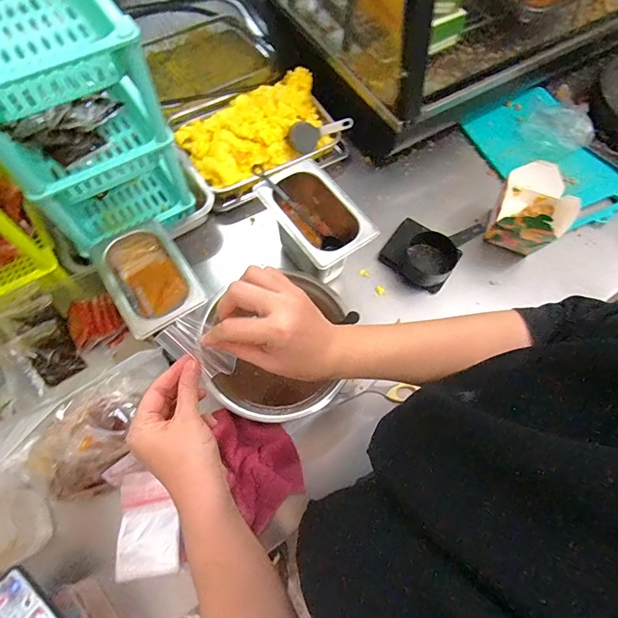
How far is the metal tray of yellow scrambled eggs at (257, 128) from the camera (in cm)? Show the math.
Opposite edges: (177, 143), (313, 78)
Actual span ≈ 30.1 cm
Span in pixels = √((313 - 177)² + (143 - 78)²) = 151 px
Focal length ≈ 380 px
Depth = focal length · actual span / span in pixels = 380 · 30.1 / 151 = 75.7 cm
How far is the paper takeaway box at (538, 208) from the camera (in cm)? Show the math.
Opposite edges: (556, 164), (515, 253)
Actual span ≈ 18.2 cm
Span in pixels = √((556 - 515)² + (253 - 164)²) = 98 px
Depth = focal length · actual span / span in pixels = 380 · 18.2 / 98 = 70.6 cm
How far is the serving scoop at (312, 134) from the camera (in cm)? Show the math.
Opposite edges: (295, 150), (349, 118)
Actual span ≈ 12.6 cm
Span in pixels = √((349 - 295)² + (150 - 118)²) = 63 px
Depth = focal length · actual span / span in pixels = 380 · 12.6 / 63 = 76.0 cm
